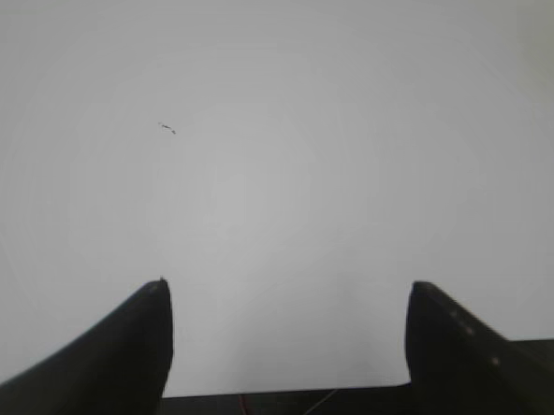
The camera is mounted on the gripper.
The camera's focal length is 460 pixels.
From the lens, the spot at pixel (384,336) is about 29.0 cm away.
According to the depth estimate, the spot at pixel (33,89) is 32.5 cm from the camera.
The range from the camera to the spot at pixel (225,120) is 32.3 cm.
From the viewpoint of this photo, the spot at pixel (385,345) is 28.9 cm away.
